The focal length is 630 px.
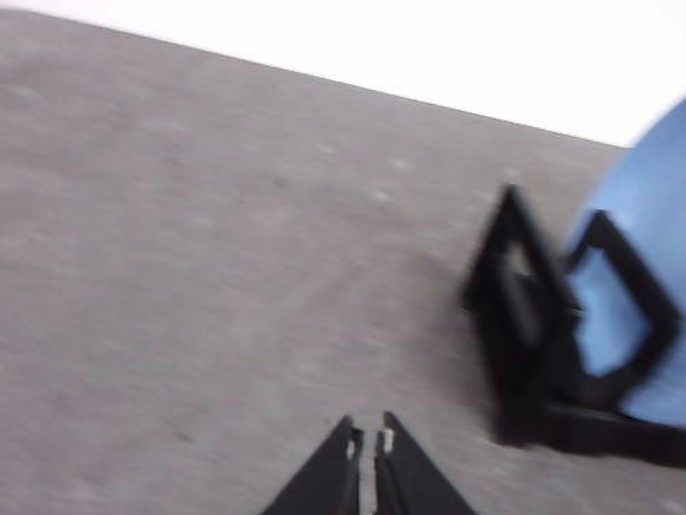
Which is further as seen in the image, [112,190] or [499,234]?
[112,190]

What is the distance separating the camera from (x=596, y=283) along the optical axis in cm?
34.7

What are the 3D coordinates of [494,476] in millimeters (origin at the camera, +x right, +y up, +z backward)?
(66, -95, -268)

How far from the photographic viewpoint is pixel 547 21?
0.658 m

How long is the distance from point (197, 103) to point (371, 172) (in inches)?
6.61

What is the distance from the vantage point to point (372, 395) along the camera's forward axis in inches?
11.62

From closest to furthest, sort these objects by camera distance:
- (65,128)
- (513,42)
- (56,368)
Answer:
(56,368) < (65,128) < (513,42)

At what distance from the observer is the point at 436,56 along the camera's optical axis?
67.9 cm

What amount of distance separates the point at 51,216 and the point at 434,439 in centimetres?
24.5

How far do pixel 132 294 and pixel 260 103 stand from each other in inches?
12.44

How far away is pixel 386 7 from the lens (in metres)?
0.658

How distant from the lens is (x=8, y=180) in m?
0.384

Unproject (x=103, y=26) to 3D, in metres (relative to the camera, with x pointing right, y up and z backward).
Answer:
(-0.249, 0.240, -0.679)

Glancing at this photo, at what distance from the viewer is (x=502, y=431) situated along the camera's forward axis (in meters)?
0.285

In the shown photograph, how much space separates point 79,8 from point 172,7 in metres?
0.095

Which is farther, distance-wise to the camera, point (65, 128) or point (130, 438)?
point (65, 128)

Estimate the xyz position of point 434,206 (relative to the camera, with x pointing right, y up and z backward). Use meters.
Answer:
(0.071, 0.039, -0.483)

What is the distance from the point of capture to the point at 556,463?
0.283 m

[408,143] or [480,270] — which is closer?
[480,270]

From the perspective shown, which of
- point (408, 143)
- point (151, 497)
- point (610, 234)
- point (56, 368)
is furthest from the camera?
point (408, 143)

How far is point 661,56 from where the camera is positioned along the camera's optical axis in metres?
0.671

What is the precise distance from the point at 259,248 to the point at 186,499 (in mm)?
178

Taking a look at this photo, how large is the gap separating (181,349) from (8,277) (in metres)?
0.094
